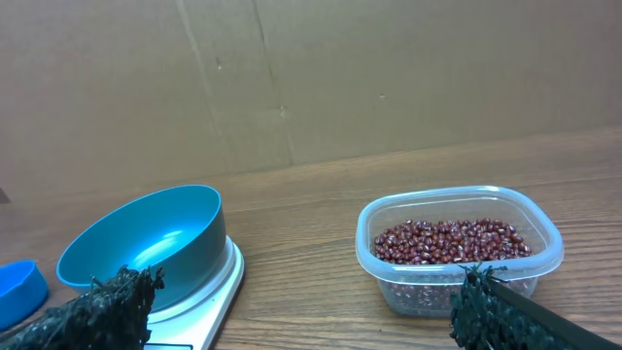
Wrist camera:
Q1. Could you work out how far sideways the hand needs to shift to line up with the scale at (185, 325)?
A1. Left: 4.8 inches

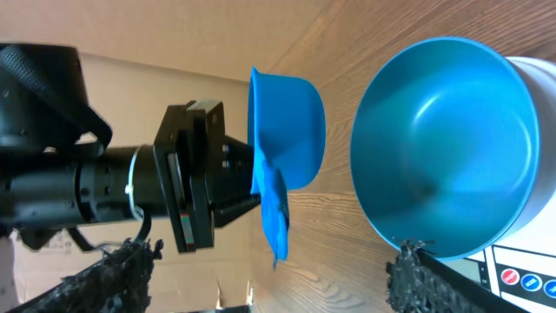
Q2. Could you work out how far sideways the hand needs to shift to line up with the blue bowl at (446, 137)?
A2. Right: 6.4 inches

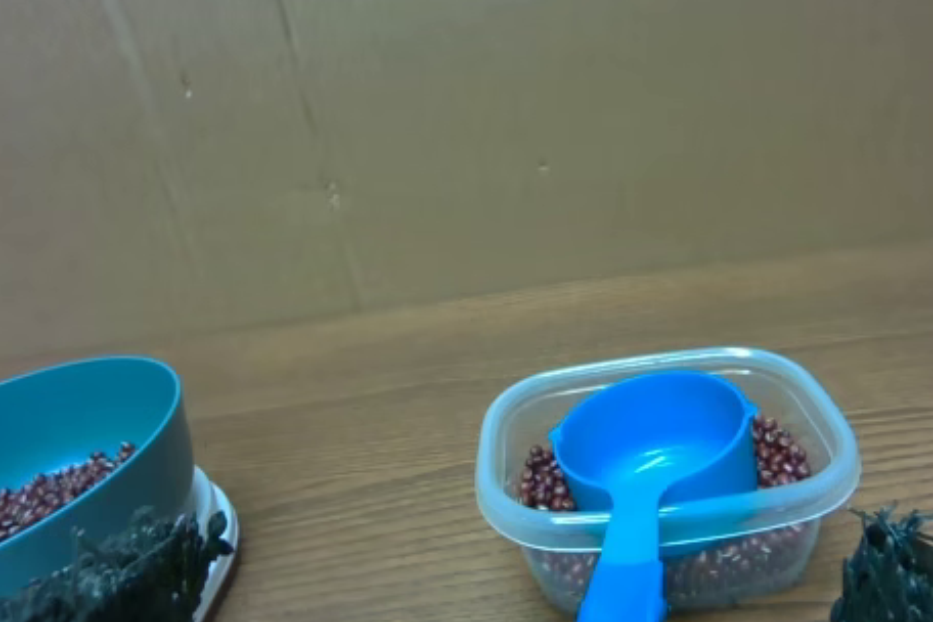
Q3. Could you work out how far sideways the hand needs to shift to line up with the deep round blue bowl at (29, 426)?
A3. Left: 11.1 inches

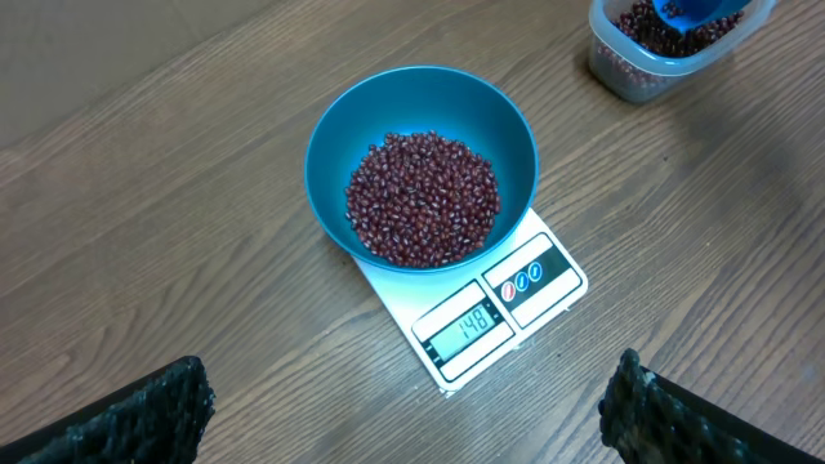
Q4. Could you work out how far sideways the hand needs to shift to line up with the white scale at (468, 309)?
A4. Right: 1.8 inches

